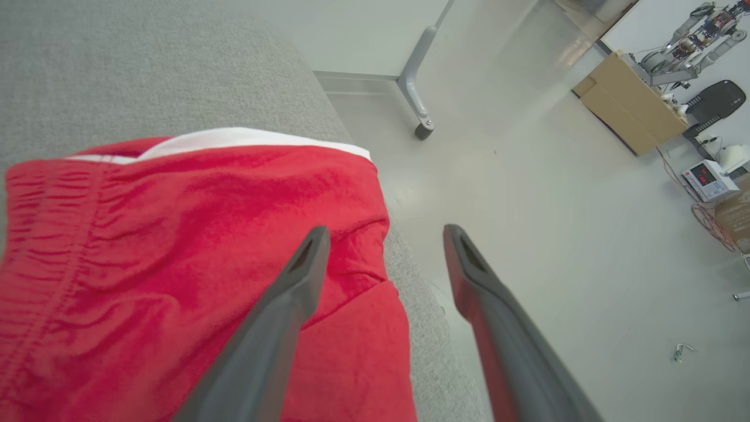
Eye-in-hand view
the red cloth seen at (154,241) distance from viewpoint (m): 0.109
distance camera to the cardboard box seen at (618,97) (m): 1.705
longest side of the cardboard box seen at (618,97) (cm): 59.3
